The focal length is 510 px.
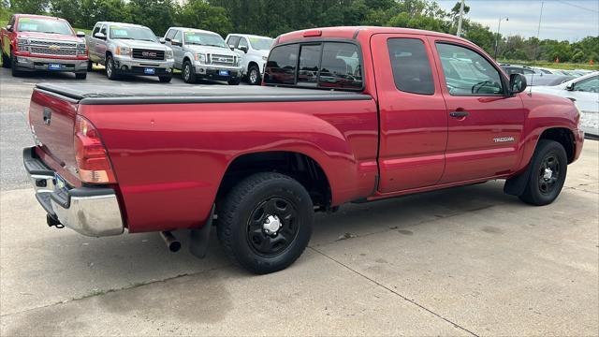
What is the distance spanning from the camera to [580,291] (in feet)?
12.4

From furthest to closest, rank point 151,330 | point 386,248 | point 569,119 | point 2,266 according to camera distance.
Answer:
point 569,119 → point 386,248 → point 2,266 → point 151,330

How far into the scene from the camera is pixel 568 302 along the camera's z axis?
11.8ft

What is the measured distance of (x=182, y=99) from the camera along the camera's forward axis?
3197mm

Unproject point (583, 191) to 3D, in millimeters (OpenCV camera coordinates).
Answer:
(3878, 313, 6926)

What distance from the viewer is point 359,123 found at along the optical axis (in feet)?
13.4

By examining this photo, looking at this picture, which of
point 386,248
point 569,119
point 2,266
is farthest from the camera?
point 569,119

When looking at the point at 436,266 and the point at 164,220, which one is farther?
the point at 436,266

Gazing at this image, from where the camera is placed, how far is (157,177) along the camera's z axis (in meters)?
3.16

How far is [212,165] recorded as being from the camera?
334 cm

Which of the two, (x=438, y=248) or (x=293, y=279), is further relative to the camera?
(x=438, y=248)

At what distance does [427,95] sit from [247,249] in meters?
2.19

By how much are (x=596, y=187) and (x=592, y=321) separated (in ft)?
14.8

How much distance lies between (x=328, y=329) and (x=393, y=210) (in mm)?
2765

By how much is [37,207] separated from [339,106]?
3290 millimetres

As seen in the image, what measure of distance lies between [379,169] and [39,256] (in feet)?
9.29

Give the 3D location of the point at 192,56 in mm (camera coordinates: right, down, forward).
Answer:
(-3624, -3782, 17156)

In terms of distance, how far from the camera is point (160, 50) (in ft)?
52.7

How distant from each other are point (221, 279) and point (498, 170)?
130 inches

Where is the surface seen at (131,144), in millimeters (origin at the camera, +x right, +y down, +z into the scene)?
(-1001, -142, 3023)

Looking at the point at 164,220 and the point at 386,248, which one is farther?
the point at 386,248

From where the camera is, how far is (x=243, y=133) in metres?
3.43

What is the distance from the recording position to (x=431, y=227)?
5.10 m
